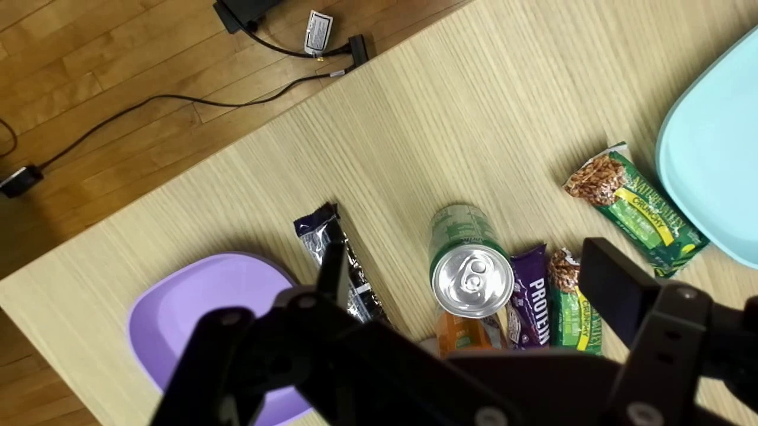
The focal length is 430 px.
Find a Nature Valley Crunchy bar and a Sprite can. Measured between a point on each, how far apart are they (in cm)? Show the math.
Nature Valley Crunchy bar: at (609, 182), depth ≈ 34.3 cm
Sprite can: at (472, 277), depth ≈ 28.8 cm
Difference across the image ≈ 13.7 cm
Depth difference = 34.3 − 28.8 = 5.5 cm
Distance = √(difference across the image² + depth difference²) = √(13.7² + 5.5²) = 14.8 cm
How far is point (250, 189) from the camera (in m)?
0.39
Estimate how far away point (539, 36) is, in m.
0.34
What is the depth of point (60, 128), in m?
1.17
